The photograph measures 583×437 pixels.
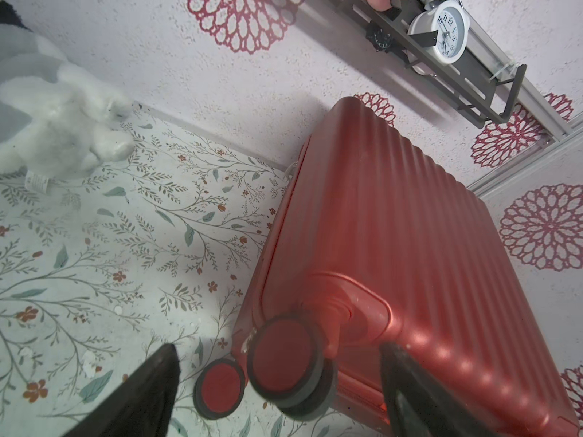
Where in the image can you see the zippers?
(275, 242)

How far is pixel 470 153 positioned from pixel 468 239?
0.438 meters

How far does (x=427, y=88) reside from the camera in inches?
21.21

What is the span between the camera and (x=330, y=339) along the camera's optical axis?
17.2cm

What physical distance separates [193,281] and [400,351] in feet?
1.108

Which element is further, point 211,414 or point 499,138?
point 499,138

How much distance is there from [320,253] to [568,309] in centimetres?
71.8

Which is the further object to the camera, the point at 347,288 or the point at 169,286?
the point at 169,286

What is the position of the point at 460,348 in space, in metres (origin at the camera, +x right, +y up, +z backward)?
(0.153, -0.111, -0.226)

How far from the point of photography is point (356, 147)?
33.3 centimetres

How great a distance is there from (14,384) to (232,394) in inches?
8.36

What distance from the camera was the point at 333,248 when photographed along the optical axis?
0.206m

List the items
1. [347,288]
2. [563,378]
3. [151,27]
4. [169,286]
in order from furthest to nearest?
[563,378] > [151,27] > [169,286] > [347,288]

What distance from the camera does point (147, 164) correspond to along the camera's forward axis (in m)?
0.426

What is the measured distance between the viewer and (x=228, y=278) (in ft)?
1.294

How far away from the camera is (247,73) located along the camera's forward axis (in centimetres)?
49.5

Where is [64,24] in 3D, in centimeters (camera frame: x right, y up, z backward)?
(-39.6, 31.8, -41.2)

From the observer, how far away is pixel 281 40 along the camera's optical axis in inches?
17.92
